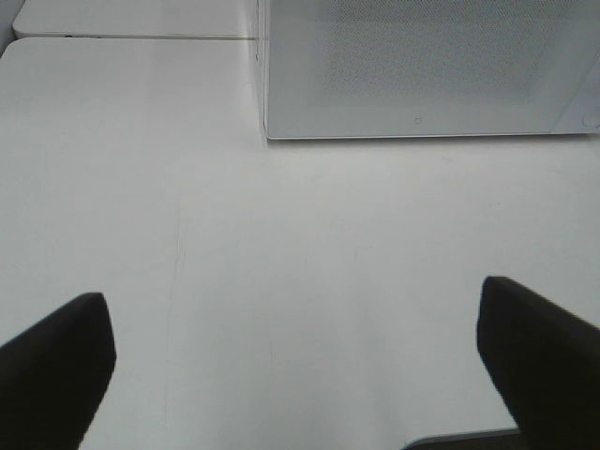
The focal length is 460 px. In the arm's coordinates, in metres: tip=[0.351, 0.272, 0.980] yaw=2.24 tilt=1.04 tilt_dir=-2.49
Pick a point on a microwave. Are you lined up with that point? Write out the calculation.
Microwave: at (422, 70)
Going straight down, the gripper lands: below the image
Gap right in the image: about 0.137 m
Gap up in the image: about 0.348 m
Image right, in the arm's axes = (cos(yaw), sin(yaw)) = (cos(2.24), sin(2.24)) = (-0.620, 0.784)
Image up, in the arm's axes = (-sin(yaw), cos(yaw)) = (-0.784, -0.620)
Move = gap right * image right + gap up * image up = 0.137 * (-0.620, 0.784) + 0.348 * (-0.784, -0.620) = (-0.358, -0.108) m
Target = tip + move = (0.351, 0.272) + (-0.358, -0.108) = (-0.007, 0.164) m
Distance to move = sqrt((-0.358)^2 + (-0.108)^2) = 0.374 m
Lined up (within 0.02 m)? 0.374 >= 0.02, so no
